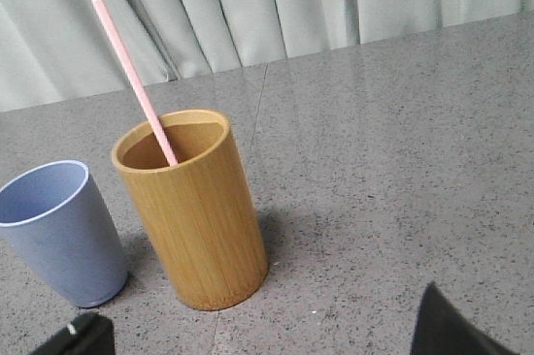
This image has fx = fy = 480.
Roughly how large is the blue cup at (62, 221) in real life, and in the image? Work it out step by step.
True size ≈ 12.0 cm
Edge pixels: (21, 175), (122, 287)
Apparent size = √((122 − 21)² + (287 − 175)²) = 151 px
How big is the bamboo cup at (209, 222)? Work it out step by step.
True size ≈ 14.9 cm
Edge pixels: (160, 118), (245, 298)
Apparent size = √((245 − 160)² + (298 − 118)²) = 199 px
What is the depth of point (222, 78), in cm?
72.7
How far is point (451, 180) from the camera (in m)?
0.420
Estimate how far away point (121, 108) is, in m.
0.729
